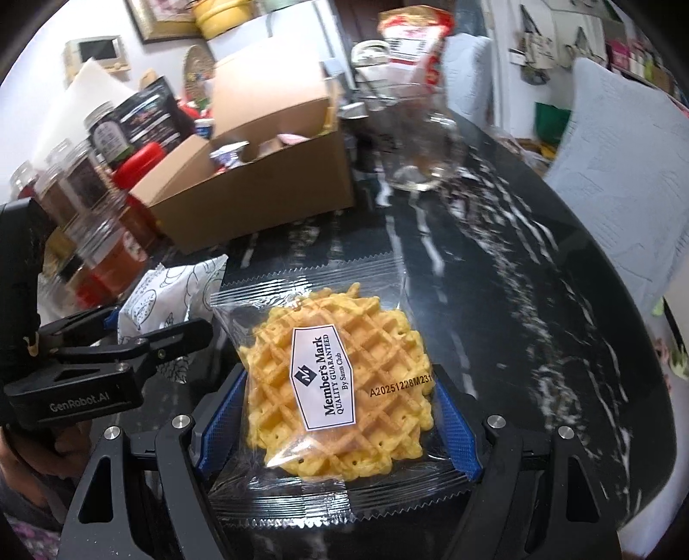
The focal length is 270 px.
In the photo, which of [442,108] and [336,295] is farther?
[442,108]

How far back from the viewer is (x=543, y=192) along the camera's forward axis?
0.726ft

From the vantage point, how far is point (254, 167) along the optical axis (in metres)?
0.22

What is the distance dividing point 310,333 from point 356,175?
274mm

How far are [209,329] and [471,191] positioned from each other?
0.28 metres

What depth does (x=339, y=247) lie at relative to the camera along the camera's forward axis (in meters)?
0.24

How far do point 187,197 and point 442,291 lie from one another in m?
0.27

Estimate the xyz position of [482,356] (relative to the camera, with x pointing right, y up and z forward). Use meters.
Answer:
(0.089, -0.039, 0.146)

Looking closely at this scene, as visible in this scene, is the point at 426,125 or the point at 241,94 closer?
the point at 426,125

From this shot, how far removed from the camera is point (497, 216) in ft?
0.71

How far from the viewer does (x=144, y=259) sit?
0.31m

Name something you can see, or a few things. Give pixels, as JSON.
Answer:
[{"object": "clear-wrapped waffle", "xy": [336, 388]}]

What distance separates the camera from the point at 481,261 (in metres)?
0.19

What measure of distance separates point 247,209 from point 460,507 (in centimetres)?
31.0

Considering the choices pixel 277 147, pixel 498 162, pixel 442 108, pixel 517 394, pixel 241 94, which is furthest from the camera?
pixel 241 94

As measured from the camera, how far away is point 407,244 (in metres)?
0.22

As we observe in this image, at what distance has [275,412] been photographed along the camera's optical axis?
0.294 ft

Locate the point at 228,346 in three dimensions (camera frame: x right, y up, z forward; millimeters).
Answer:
(-90, -43, 200)
